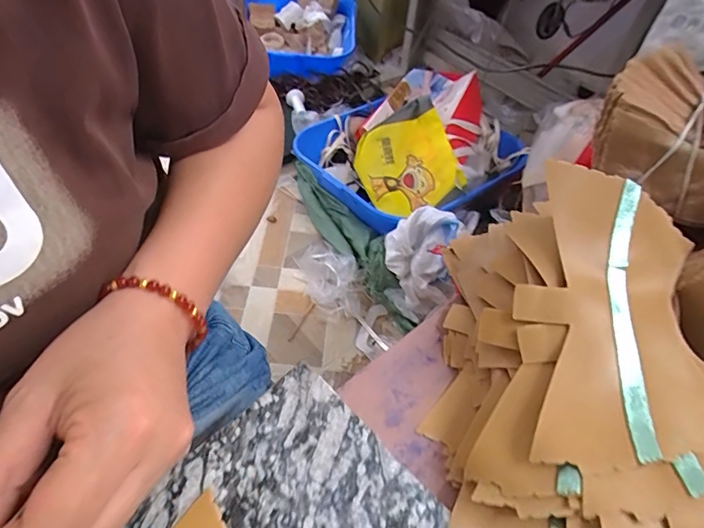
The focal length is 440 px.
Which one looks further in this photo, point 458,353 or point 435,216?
point 435,216

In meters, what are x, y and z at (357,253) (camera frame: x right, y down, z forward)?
(0.016, -0.027, 1.193)

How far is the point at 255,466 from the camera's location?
23.5 cm

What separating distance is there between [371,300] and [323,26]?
48.88 inches

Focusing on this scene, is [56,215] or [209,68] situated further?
[209,68]

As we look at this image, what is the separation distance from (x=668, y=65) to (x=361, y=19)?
5.726 ft

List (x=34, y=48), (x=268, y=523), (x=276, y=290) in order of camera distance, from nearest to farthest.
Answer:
(x=34, y=48)
(x=268, y=523)
(x=276, y=290)

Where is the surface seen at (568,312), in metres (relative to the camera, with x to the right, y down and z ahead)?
(0.120, 0.027, 0.242)

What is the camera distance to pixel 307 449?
243 mm

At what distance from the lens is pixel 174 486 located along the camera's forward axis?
226 millimetres

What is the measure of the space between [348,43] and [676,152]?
163.5cm

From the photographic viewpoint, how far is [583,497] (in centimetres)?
19.8

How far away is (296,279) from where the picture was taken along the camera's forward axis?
118.8 cm

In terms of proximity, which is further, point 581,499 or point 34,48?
point 581,499

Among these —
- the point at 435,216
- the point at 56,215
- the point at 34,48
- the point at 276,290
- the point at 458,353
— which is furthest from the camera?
the point at 276,290

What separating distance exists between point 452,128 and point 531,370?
3.666ft

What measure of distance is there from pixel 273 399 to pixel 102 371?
10.5 cm

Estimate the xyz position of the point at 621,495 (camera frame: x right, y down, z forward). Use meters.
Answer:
(0.120, 0.104, 0.196)

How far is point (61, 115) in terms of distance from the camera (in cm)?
18.4

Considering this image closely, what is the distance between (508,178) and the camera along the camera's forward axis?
3.925 ft

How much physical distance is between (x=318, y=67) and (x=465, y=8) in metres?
0.590

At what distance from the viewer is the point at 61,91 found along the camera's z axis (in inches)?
7.16

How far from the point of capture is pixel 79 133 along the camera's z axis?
0.628 ft
